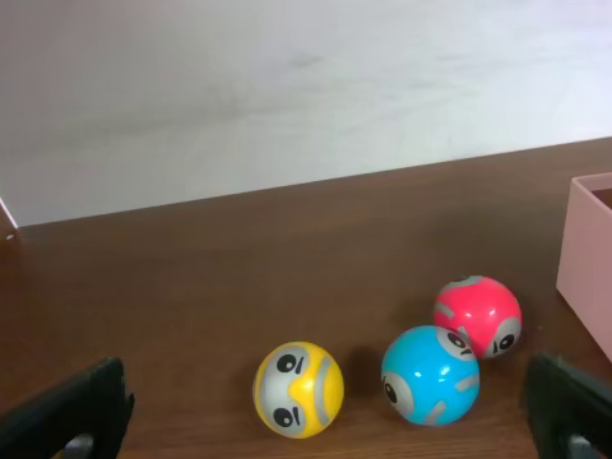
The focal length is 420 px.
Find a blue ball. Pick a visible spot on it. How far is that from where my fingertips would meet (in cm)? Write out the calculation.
Where the fingertips would meet: pixel (326, 377), depth ≈ 9.5 cm
Blue ball: pixel (429, 375), depth ≈ 23.3 cm
Forward = object depth - fingertip depth = 23.3 - 9.5 = 13.8 cm
Right of the fingertips ≈ 5.6 cm
Down from the fingertips ≈ 4.8 cm
Straight-line distance = sqrt(forward^2 + right^2 + down^2) = sqrt(13.8^2 + 5.6^2 + 4.8^2) = 15.6 cm
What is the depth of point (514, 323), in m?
0.28
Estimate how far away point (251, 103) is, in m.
0.58
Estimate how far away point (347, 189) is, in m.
0.59
